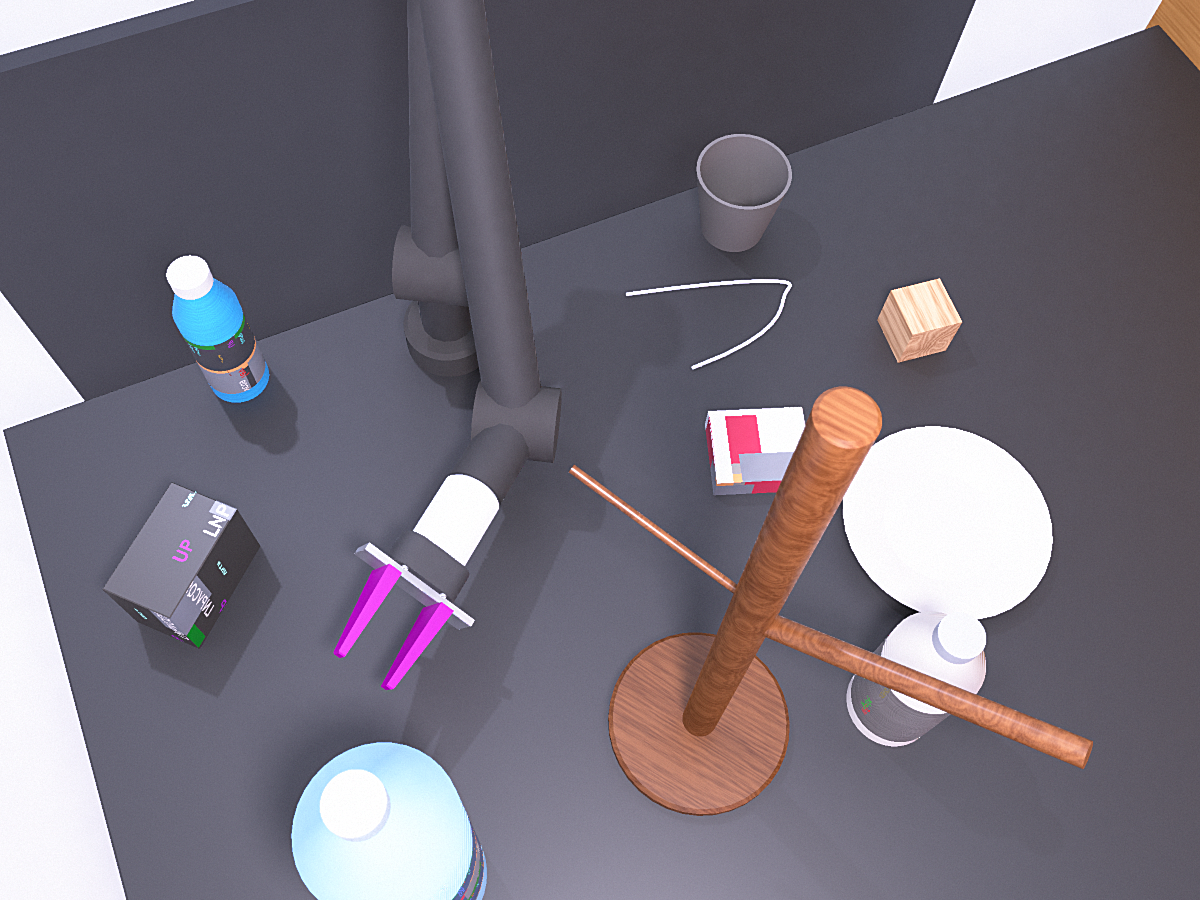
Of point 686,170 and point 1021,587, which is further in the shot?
point 686,170

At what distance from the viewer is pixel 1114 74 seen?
3.806 feet

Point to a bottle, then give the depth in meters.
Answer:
[925,653], 0.731 meters

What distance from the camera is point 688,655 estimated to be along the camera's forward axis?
863 millimetres

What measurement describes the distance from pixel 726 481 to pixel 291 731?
38.3cm

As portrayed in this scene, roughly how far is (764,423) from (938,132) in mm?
392

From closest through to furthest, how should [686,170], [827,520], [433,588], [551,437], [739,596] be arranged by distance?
[827,520]
[739,596]
[433,588]
[551,437]
[686,170]

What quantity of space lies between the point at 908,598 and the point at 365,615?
414 millimetres

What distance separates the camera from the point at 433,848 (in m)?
0.57

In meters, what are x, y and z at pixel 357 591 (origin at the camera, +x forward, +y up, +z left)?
(0.891, -0.110, 0.189)

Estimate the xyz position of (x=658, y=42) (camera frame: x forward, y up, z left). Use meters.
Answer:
(1.283, 0.458, -0.066)

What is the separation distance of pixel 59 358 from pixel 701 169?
0.78 meters

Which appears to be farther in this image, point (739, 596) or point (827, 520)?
point (739, 596)

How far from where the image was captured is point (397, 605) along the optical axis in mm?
887

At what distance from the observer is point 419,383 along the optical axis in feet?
3.20

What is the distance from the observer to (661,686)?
33.52 inches

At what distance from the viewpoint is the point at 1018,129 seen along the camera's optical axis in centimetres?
112.3

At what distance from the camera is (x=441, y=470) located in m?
0.94
